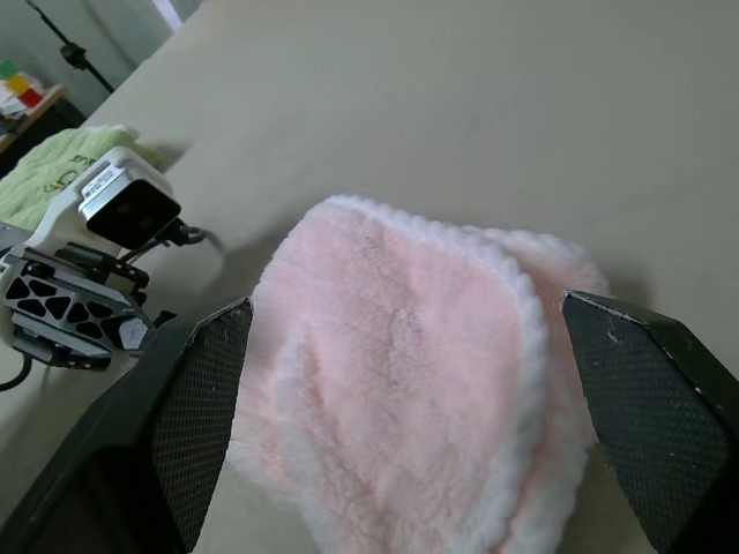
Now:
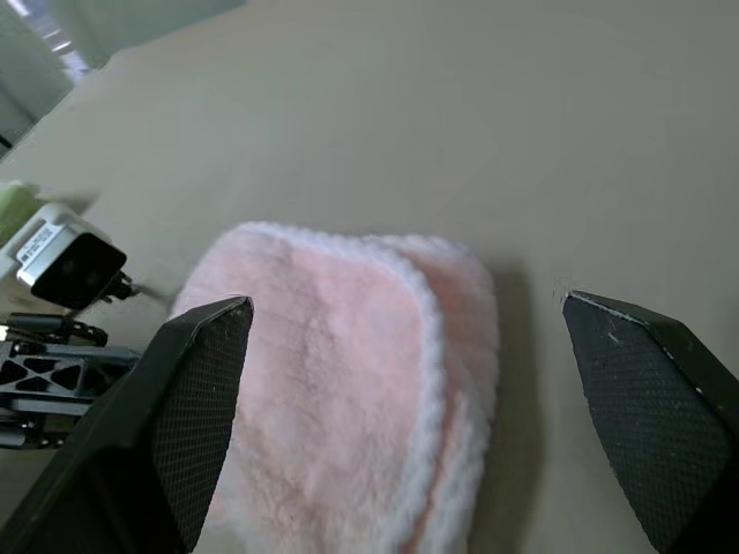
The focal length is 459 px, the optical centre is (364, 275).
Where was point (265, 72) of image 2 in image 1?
[360, 24]
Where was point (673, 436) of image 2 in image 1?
on the gripper
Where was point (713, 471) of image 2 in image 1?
on the gripper
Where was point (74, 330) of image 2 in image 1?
moved
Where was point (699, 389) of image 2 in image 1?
on the gripper
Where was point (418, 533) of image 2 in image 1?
out of view
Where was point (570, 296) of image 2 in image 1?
on the gripper
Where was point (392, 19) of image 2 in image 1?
out of view
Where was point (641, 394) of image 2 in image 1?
on the gripper
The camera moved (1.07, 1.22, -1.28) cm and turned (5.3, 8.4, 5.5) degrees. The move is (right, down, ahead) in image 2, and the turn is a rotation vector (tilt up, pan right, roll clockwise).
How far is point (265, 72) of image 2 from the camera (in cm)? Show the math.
Same point in image 1: (360, 24)
Lens distortion: small
Corrected for the turn = (360, 24) rotated by (-5.3, -8.4, -5.5) degrees = (272, 78)
Disparity in x = 272 - 265 = 7 px, too small to triangulate
Depth by eye ~ 47.4 cm
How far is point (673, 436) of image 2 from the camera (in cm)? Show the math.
Same point in image 1: it moves with the camera, so can't triangulate
Depth by eye ~ 6.6 cm
